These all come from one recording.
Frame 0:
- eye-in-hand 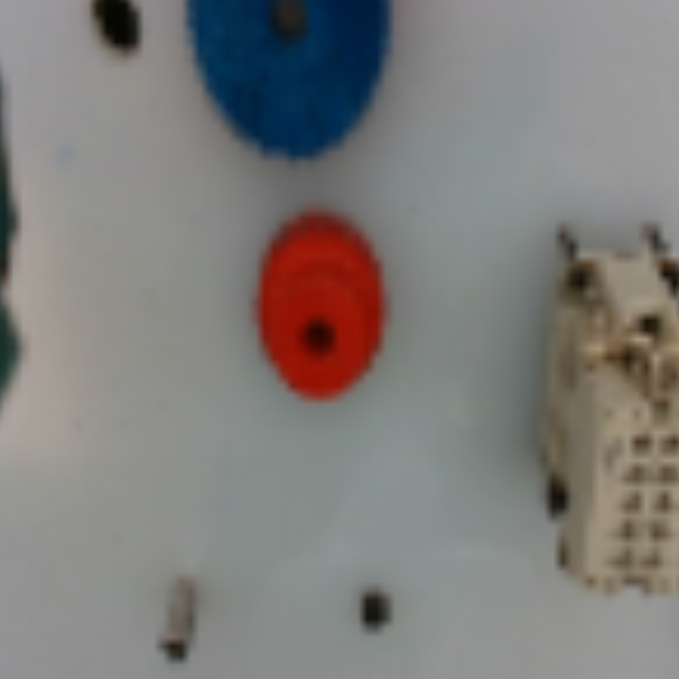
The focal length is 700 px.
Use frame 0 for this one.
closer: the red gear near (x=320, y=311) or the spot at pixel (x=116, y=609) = red gear near (x=320, y=311)
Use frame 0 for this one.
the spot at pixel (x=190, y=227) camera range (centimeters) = 31.0
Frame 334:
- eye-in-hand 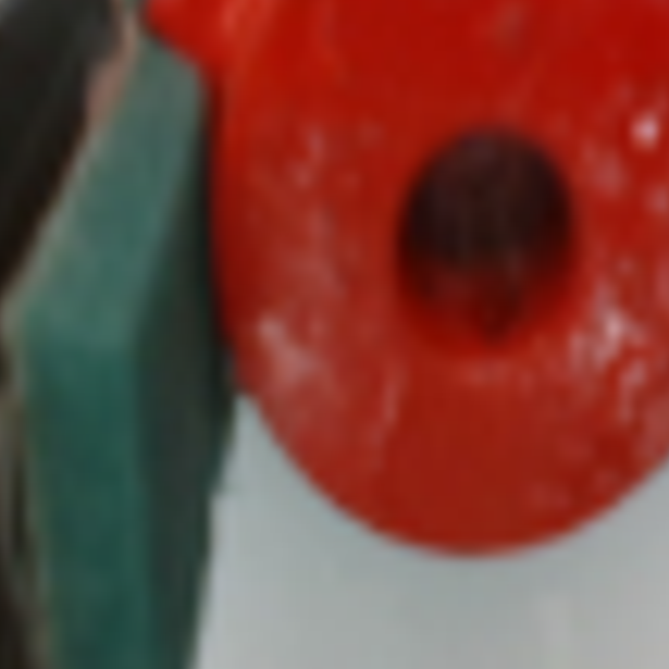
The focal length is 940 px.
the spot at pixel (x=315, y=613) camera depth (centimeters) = 36.0
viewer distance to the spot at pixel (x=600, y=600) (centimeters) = 35.9
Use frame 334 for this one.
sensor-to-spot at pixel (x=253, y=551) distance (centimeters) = 35.1
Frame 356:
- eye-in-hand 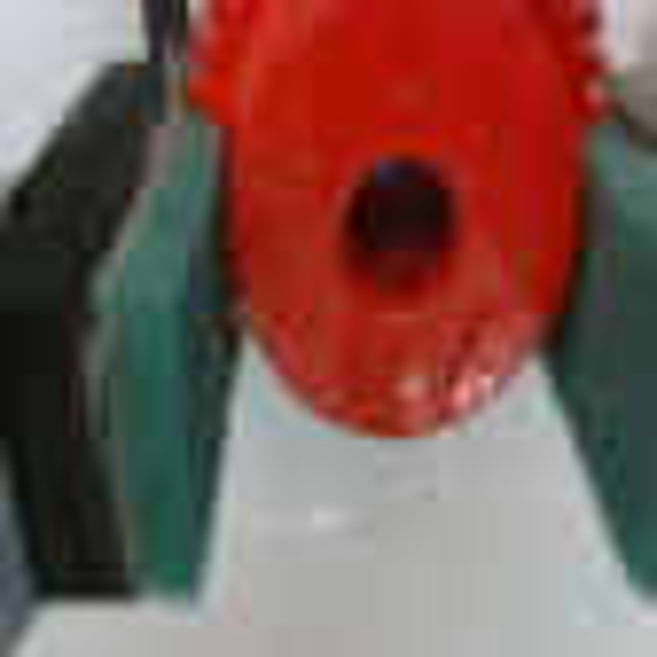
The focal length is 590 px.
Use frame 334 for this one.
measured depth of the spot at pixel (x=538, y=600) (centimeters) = 35.9
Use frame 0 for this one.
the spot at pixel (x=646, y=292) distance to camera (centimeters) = 25.2
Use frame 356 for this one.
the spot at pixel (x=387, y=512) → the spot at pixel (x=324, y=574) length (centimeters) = 6.6
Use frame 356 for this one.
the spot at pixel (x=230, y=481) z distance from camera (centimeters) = 38.0
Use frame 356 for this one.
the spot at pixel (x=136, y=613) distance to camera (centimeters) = 42.1
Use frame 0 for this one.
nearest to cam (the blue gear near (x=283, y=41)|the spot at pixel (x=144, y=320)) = blue gear near (x=283, y=41)
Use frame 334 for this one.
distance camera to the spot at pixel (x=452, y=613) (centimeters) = 36.0
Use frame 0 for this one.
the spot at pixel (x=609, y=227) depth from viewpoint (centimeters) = 29.9
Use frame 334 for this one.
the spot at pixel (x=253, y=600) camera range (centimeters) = 35.8
